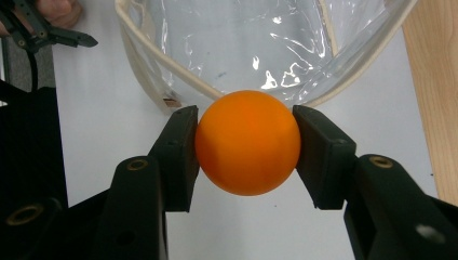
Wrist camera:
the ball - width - 4.2 cm
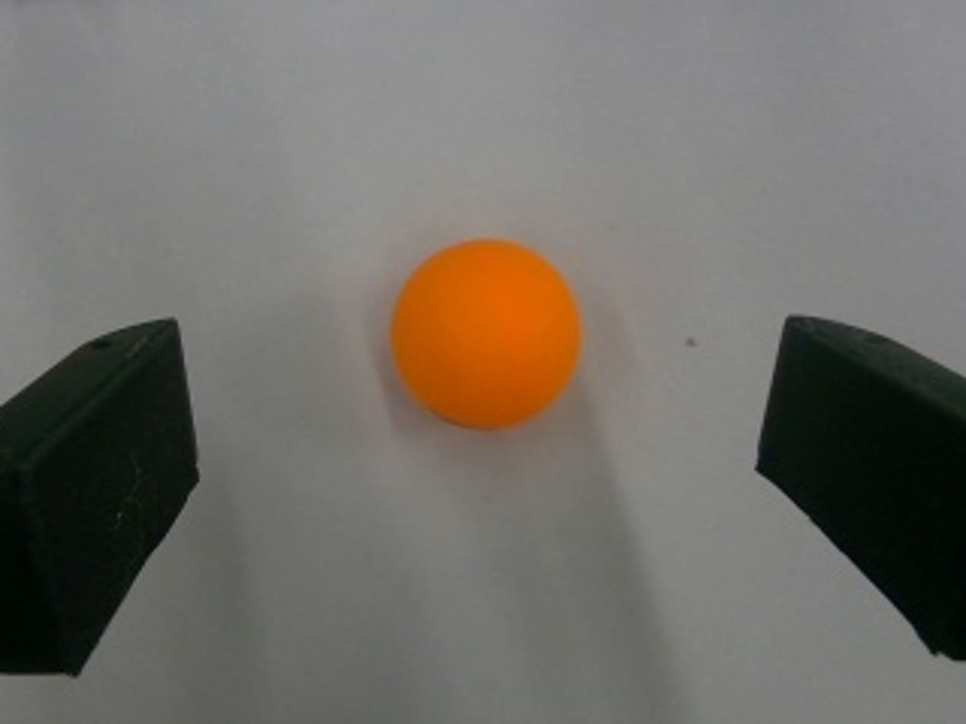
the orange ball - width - 3.8 cm
